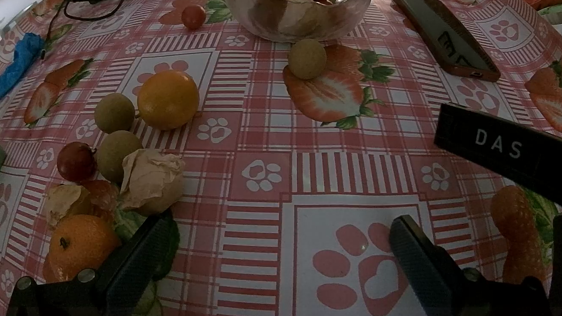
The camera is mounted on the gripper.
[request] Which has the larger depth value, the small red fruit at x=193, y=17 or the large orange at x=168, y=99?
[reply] The small red fruit.
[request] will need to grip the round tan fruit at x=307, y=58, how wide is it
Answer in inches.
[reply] 1.0in.
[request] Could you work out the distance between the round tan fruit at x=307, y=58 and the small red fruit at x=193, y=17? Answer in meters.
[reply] 0.117m.
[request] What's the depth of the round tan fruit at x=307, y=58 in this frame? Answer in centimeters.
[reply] 15.4cm.
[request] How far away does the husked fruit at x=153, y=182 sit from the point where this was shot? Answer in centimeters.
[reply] 10.0cm.
